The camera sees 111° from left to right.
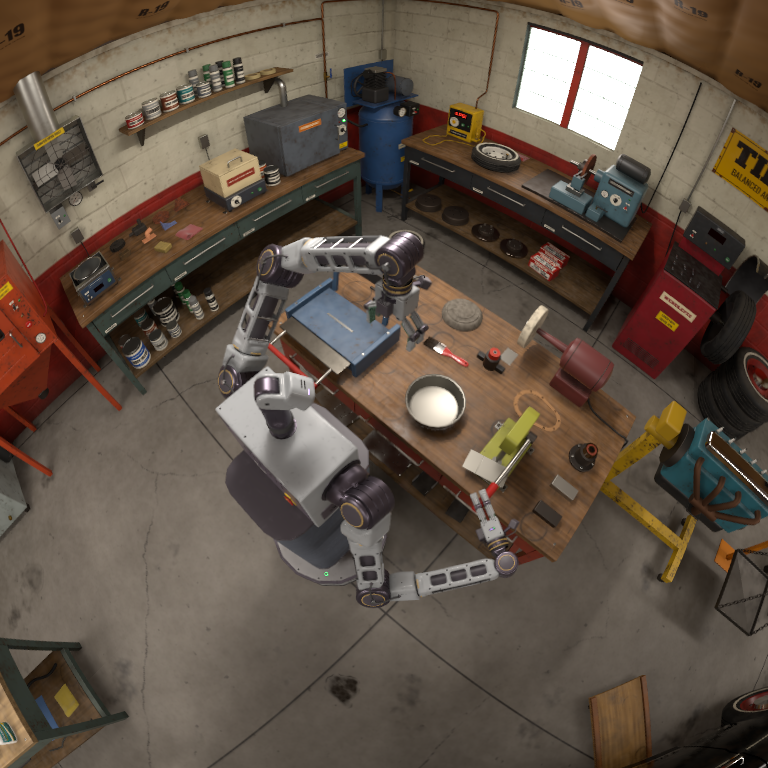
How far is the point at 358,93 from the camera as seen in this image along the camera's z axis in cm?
283.4

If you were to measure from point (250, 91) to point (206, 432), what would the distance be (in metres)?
2.559

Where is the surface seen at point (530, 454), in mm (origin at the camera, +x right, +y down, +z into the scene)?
(578, 278, 1470)

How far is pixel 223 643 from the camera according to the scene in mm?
1749

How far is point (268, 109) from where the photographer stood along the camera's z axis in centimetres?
241.0

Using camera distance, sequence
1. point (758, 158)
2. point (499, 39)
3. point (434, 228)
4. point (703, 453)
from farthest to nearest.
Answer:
point (434, 228) → point (499, 39) → point (758, 158) → point (703, 453)

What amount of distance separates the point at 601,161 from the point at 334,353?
269.4 centimetres

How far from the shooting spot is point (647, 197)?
2.390m

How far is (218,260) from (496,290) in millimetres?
2376

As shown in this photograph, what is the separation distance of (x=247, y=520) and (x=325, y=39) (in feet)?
12.106

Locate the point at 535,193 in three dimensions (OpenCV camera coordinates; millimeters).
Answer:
(1106, -1390, 2508)

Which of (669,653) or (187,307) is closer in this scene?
(669,653)

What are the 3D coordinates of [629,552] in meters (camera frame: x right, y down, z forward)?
(1.574, 1.081, 2.034)

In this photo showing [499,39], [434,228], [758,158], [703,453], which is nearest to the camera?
[703,453]

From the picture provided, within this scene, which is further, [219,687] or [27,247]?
[27,247]

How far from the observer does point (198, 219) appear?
7.498 ft

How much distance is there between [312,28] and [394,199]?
6.581 ft

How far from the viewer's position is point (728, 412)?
225.3 centimetres

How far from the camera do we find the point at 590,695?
1.570 metres

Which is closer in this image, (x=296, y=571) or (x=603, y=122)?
(x=296, y=571)

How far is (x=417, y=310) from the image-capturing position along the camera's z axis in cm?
185.2

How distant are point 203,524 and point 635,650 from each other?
2.786 metres

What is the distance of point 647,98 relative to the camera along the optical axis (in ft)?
6.055
